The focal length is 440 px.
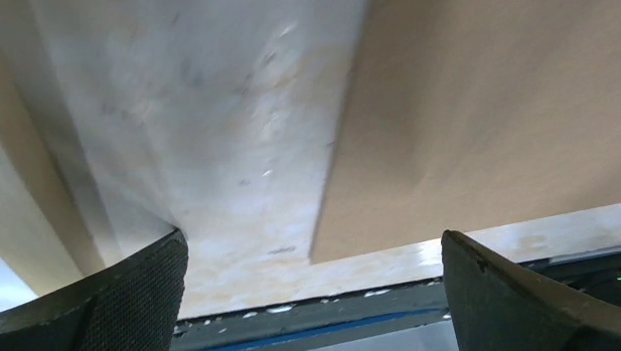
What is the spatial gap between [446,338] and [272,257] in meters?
0.393

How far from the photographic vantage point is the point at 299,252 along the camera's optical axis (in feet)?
0.615

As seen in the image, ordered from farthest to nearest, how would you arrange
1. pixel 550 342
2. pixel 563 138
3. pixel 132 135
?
pixel 563 138
pixel 132 135
pixel 550 342

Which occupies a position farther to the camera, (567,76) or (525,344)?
(567,76)

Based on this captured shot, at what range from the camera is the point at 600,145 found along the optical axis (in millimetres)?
161

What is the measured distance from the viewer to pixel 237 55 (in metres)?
0.088

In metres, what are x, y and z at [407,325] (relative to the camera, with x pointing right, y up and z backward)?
(0.082, -0.127, -0.365)

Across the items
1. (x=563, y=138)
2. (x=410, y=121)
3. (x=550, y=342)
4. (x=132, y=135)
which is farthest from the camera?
(x=563, y=138)

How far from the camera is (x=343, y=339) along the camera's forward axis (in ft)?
1.147

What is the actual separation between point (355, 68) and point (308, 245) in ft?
0.328

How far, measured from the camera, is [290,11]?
0.082 metres

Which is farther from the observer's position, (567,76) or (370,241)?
(370,241)

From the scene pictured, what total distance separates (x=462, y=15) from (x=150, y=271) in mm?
96

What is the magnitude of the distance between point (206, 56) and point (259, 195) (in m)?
0.059

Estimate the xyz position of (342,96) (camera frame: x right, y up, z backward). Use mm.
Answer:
(8, 19, -105)

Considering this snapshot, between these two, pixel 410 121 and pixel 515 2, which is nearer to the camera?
pixel 515 2

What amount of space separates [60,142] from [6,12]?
0.111ft

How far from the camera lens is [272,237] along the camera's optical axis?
0.548 ft

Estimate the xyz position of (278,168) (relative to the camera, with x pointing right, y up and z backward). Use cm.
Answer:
(-0.9, 0.2, -12.5)

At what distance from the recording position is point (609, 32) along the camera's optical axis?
4.19 inches

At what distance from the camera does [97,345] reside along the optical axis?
0.085 meters

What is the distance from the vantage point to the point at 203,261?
0.173m

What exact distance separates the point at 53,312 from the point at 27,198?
1.72 inches
